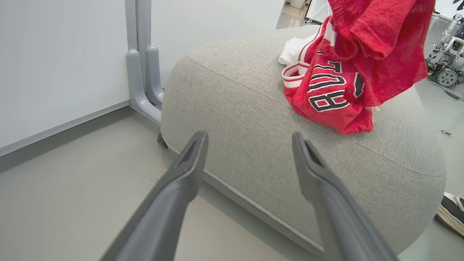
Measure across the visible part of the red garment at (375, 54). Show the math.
Actual span ≈ 17.0 cm
Edge pixels: (305, 46), (424, 60)
Span in pixels = √((424 - 305)² + (60 - 46)²) = 120 px
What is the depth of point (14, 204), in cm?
40.9
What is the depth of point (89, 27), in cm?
46.7
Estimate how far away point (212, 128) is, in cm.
40.0
